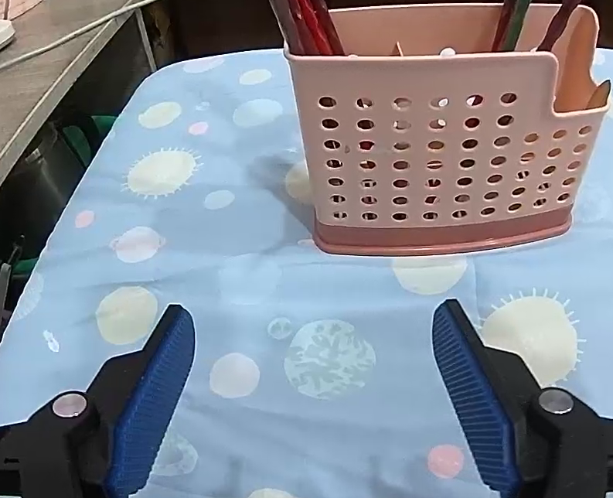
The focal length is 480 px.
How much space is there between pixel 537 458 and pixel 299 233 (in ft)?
0.908

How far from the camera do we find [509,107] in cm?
22.3

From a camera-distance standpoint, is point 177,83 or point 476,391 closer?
point 476,391

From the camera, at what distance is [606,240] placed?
292mm

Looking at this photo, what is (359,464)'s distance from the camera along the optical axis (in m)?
0.233

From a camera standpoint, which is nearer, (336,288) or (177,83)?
(336,288)

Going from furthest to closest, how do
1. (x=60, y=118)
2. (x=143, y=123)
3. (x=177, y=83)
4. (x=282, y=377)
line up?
1. (x=60, y=118)
2. (x=177, y=83)
3. (x=143, y=123)
4. (x=282, y=377)

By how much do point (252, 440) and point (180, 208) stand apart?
19.4 centimetres

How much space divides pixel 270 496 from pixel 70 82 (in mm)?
416

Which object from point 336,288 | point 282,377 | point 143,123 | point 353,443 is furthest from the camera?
point 143,123

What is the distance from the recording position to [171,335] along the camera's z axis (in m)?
0.103

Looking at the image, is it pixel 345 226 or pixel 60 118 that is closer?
pixel 345 226

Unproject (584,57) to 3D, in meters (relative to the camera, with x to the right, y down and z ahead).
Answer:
(0.177, -0.115, 0.245)

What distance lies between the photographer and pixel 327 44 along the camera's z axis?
253mm

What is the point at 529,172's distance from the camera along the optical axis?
0.262 meters

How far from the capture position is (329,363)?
272 mm

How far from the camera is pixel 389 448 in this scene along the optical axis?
23.6 cm

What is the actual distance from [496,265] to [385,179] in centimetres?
9.9

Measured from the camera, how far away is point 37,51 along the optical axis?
17.62 inches

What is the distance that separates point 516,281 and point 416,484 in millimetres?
142

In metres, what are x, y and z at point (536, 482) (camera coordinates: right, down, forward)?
(0.036, 0.039, 0.064)

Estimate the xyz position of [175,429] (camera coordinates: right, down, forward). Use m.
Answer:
(-0.074, 0.106, 0.254)

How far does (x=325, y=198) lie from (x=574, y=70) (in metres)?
0.185
